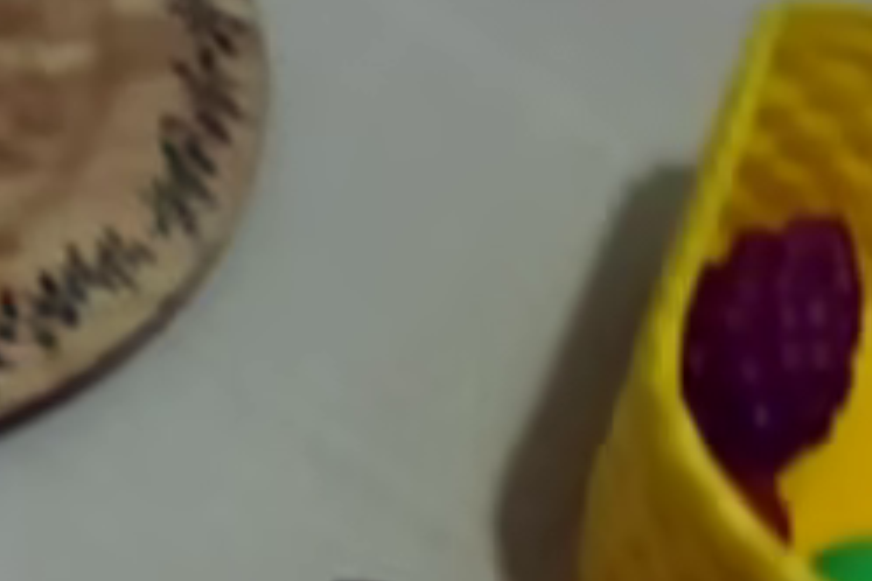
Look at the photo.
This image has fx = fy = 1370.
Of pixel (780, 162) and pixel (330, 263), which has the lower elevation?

Pixel (330, 263).

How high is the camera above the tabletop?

32.1 cm.

